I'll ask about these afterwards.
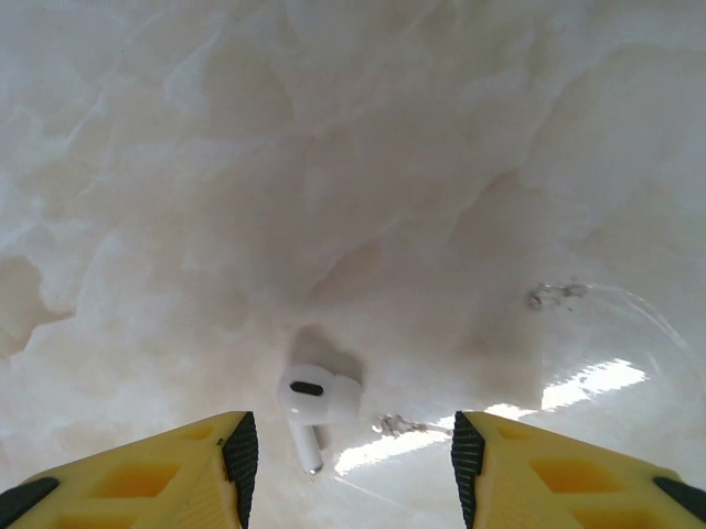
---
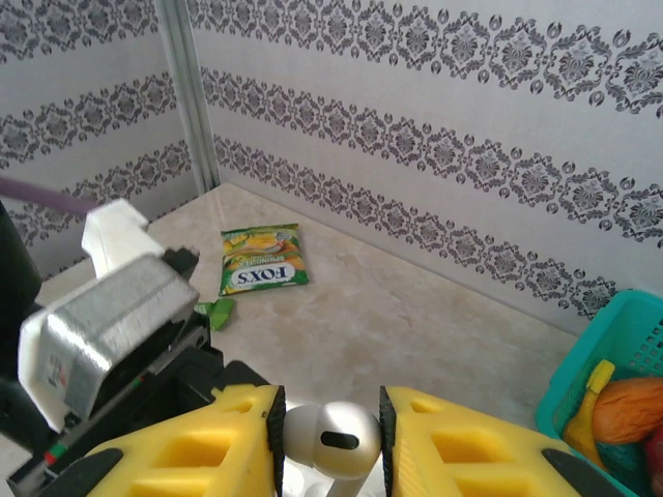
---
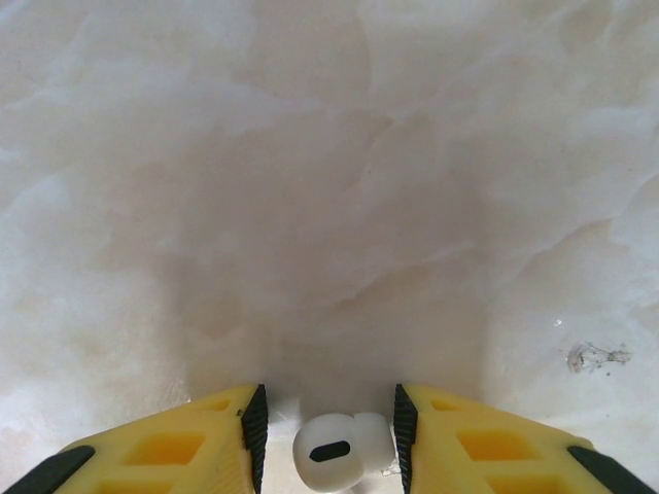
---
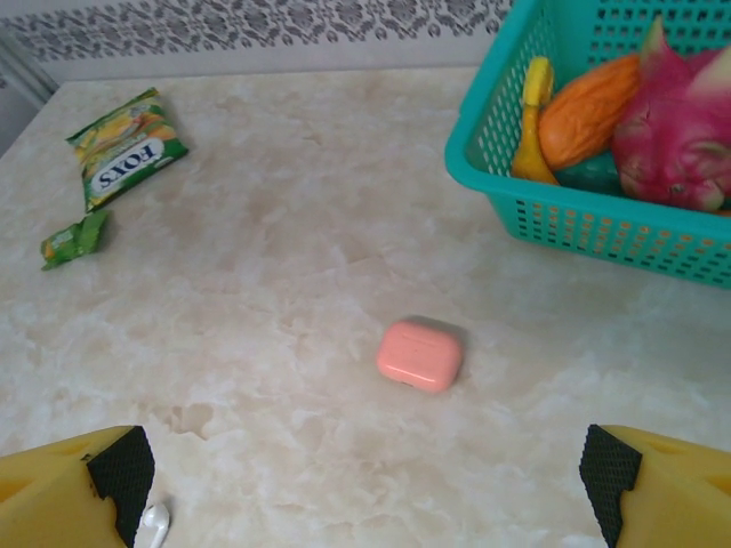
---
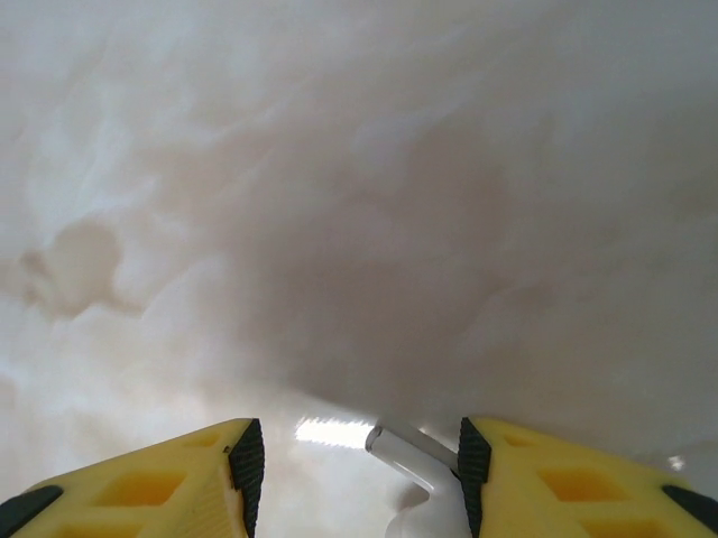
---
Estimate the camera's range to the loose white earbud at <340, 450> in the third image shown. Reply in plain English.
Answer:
The depth is 0.084 m.
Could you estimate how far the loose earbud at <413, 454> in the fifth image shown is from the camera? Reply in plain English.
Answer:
About 0.098 m.
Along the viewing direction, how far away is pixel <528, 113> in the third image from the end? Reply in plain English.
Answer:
0.075 m or so.
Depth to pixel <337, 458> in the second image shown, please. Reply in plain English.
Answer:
About 0.083 m from the camera.
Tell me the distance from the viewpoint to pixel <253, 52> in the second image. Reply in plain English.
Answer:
0.663 m or so.
